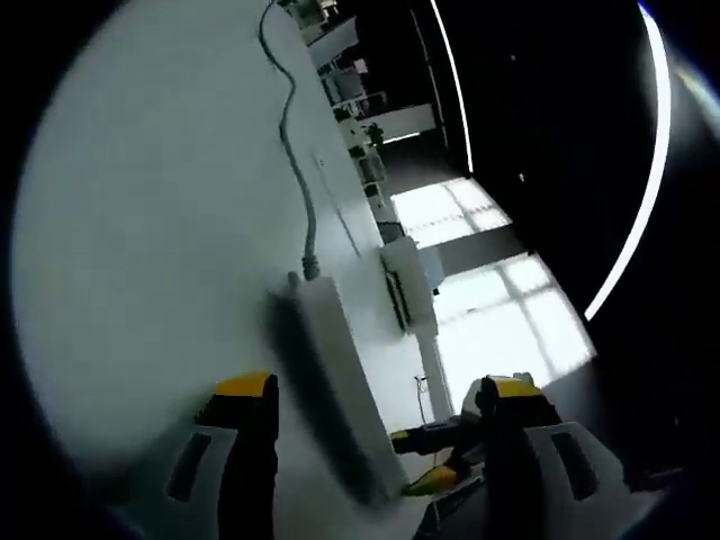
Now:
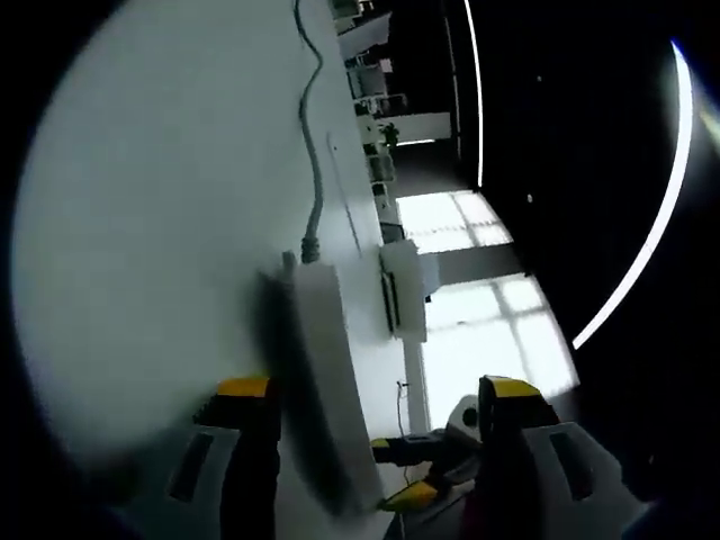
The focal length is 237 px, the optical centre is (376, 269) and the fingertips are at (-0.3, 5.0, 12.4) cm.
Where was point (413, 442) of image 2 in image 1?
[431, 430]
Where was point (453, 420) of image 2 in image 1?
[467, 405]
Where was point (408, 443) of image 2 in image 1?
[427, 432]
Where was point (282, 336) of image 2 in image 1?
[296, 346]
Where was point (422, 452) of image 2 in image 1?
[440, 439]
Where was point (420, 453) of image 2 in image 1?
[439, 440]
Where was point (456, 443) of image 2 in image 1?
[470, 426]
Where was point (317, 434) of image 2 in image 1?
[339, 432]
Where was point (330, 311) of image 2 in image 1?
[335, 321]
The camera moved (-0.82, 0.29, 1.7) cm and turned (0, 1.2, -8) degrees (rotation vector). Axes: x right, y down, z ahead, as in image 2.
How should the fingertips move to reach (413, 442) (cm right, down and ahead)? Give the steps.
Match in image 1: (431, 430)
Lens distortion: too large to triangulate
Estimated depth ~ 21.5 cm
Right of the camera ~ 4.3 cm
Down from the camera ~ 19.8 cm
Offset = (right, down, depth) - fingertips = (4.3, 19.8, 21.5) - (-0.3, 5.0, 12.4) = (4.6, 14.8, 9.1) cm
Would the fingertips close on that exact spot? no
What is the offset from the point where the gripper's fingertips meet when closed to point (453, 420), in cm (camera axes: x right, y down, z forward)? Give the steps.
Match in image 1: (467, 405)
Lens distortion: too large to triangulate
Estimated depth ~ 22.7 cm
Right of the camera ~ 9.2 cm
Down from the camera ~ 17.8 cm
Offset = (right, down, depth) - fingertips = (9.2, 17.8, 22.7) - (-0.3, 5.0, 12.4) = (9.5, 12.8, 10.3) cm
Would the fingertips close on that exact spot? no
